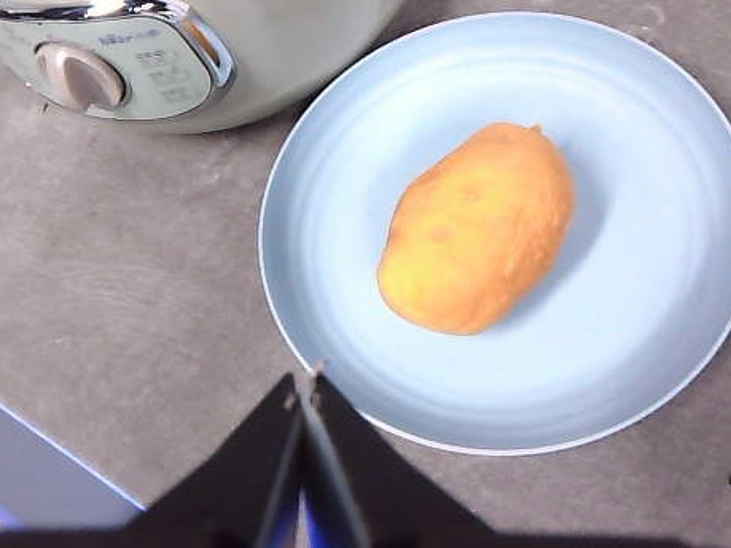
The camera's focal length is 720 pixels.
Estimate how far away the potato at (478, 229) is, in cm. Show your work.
Actual span ≈ 9.1 cm
Edge pixels: (393, 310), (561, 152)
Apparent span = √((561 − 393)² + (310 − 152)²) = 231 px
Depth = focal length × actual span ÷ apparent span = 720 × 9.1 ÷ 231 = 28.4 cm
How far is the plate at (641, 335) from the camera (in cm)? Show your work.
Actual span ≈ 20.0 cm
Edge pixels: (340, 77), (684, 387)
Apparent span = √((684 − 340)² + (387 − 77)²) = 463 px
Depth = focal length × actual span ÷ apparent span = 720 × 20.0 ÷ 463 = 31.1 cm
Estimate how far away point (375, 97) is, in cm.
35.4
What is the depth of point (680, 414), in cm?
27.7
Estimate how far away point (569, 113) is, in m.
0.330
